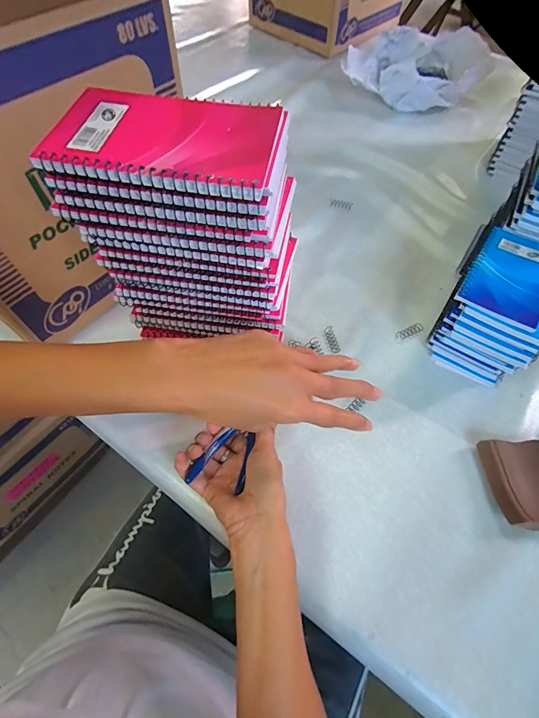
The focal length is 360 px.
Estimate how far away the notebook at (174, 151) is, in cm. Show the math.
Edge pixels: (45, 135), (286, 156)
Real size ≈ 14.2 cm
Apparent size = √((286 - 45)² + (156 - 135)²) = 242 px
Depth = focal length · real size / apparent size = 360 · 14.2 / 242 = 21.1 cm
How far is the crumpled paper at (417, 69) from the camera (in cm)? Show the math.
Edge pixels: (341, 65), (492, 65)
Real size ≈ 32.7 cm
Apparent size = 492 - 341 = 151 px
Depth = focal length · real size / apparent size = 360 · 32.7 / 151 = 78.0 cm
